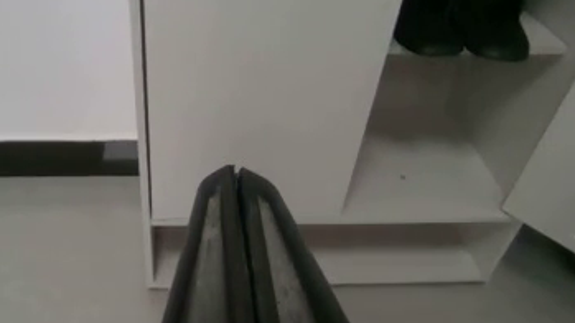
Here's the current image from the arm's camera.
Question: Are the camera and the spot at (511, 193) separated by more than 30 centimeters?
Answer: Yes.

Question: What's the range from the camera to the spot at (5, 317)?
Answer: 62.8 centimeters.

Question: Distance from camera: which is greater, the spot at (282, 165) or the spot at (18, 238)?
Answer: The spot at (18, 238).

Question: Could you estimate how far the spot at (455, 9) is from the camera?
Answer: 66.3 centimeters.

